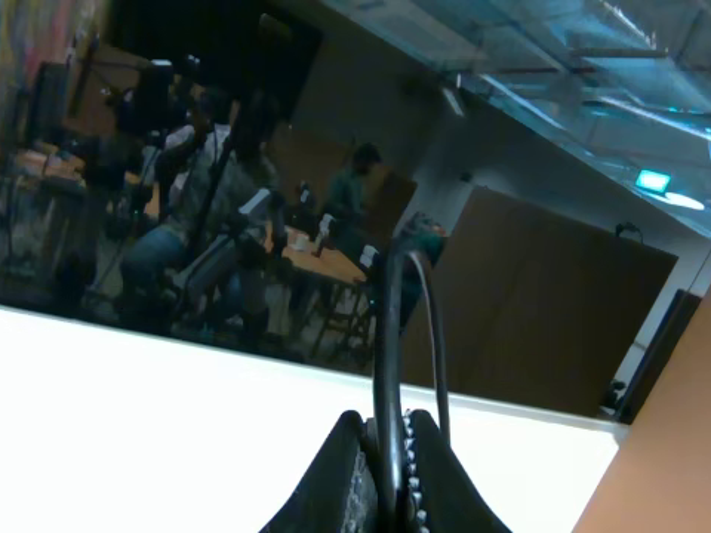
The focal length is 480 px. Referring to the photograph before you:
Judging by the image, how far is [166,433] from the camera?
0.59 meters

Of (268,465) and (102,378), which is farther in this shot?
(268,465)

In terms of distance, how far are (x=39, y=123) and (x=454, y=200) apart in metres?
0.59

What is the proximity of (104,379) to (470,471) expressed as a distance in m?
0.60

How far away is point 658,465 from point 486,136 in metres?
0.72

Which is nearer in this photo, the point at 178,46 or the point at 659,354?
the point at 178,46

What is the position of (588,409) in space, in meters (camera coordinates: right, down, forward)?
(0.492, 0.301, 0.977)

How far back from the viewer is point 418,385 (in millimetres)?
789

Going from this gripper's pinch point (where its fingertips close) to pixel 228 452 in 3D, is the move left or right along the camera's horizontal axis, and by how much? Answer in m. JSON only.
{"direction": "left", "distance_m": 0.168}

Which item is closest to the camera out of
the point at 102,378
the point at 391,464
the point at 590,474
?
the point at 391,464

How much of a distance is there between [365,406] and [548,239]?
45.4 centimetres

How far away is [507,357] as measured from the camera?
0.88m

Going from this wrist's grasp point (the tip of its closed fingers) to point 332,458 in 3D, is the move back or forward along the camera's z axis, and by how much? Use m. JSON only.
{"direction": "back", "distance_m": 0.023}

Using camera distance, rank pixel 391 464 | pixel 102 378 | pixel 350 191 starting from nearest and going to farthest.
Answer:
1. pixel 391 464
2. pixel 102 378
3. pixel 350 191

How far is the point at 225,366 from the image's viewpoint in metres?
0.59

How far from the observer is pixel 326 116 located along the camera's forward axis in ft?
2.38

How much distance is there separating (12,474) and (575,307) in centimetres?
89.4

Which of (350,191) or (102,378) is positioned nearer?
(102,378)

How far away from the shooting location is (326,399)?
0.66 metres

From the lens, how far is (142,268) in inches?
27.02

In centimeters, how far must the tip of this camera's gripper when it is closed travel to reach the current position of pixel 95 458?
59.7

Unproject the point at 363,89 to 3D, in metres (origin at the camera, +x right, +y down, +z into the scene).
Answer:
(0.014, -0.269, 0.731)

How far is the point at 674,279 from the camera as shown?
39.05 inches

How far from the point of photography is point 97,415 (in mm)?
557

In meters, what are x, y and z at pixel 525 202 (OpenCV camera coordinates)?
(0.299, -0.113, 0.828)

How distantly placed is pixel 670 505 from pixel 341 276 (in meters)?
0.76

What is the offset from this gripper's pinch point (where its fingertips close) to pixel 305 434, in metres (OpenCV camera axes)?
(-0.072, 0.198, 0.573)
